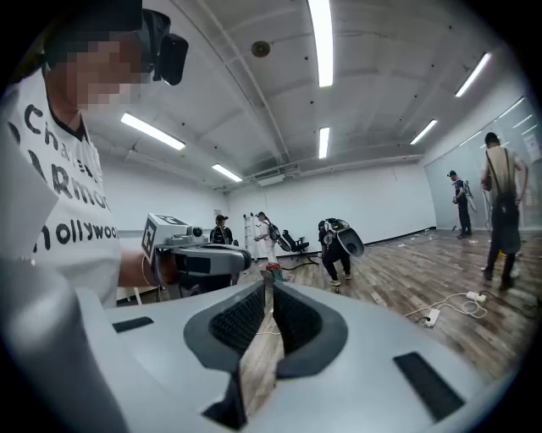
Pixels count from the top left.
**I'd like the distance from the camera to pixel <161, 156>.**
2.51 metres

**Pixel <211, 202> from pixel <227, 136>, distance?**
2.60 metres

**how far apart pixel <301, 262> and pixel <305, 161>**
3.41 metres

